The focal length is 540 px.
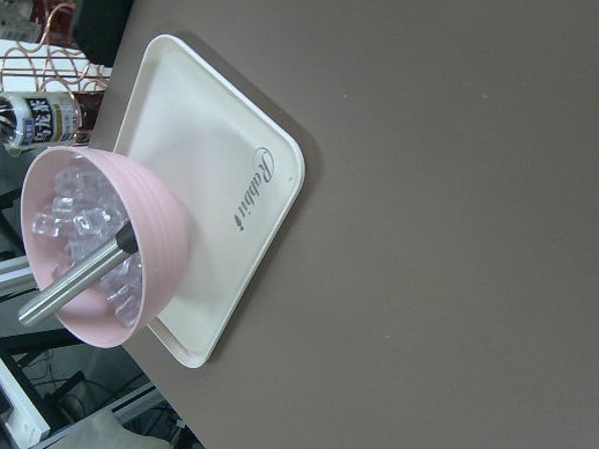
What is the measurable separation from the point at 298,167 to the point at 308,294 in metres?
0.120

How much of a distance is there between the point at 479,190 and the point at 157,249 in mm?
279

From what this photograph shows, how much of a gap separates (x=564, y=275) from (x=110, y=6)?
48.1 cm

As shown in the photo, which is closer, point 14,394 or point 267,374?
point 267,374

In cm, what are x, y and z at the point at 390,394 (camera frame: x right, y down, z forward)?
(7.9, 14.8, 46.7)

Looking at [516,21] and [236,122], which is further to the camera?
[236,122]

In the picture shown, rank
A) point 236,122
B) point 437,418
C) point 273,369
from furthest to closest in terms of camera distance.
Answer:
1. point 273,369
2. point 236,122
3. point 437,418

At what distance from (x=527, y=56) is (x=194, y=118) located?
1.012ft

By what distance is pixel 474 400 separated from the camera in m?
0.420

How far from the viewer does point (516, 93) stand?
352 mm

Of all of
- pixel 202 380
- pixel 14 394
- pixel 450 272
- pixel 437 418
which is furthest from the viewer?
pixel 14 394

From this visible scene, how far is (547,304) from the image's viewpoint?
1.212 feet

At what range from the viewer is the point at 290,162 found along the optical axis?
467mm

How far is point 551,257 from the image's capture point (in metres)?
0.361

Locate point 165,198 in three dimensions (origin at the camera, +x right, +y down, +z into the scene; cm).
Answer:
(-12.6, -2.5, 51.7)

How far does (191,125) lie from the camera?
52.9 cm

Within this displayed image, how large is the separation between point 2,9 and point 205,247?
0.330m

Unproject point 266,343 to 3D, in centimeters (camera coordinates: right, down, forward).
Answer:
(-3.3, 11.9, 54.3)

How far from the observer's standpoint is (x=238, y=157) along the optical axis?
0.505 m

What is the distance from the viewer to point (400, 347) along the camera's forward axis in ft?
1.476

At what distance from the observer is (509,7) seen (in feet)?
1.127

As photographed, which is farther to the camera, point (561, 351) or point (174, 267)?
point (174, 267)

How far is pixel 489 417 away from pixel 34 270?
1.539 feet
